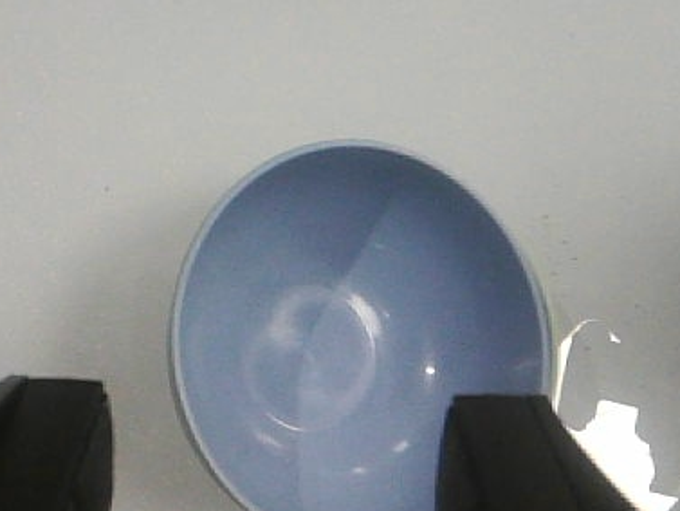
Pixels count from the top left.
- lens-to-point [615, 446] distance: 14.4 in.
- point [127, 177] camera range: 14.1 in.
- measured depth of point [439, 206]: 12.6 in.
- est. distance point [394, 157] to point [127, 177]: 4.7 in.
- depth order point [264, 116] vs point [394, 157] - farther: Point [264, 116].
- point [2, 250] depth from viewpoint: 13.6 in.
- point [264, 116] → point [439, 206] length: 3.7 in.
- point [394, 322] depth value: 13.6 in.
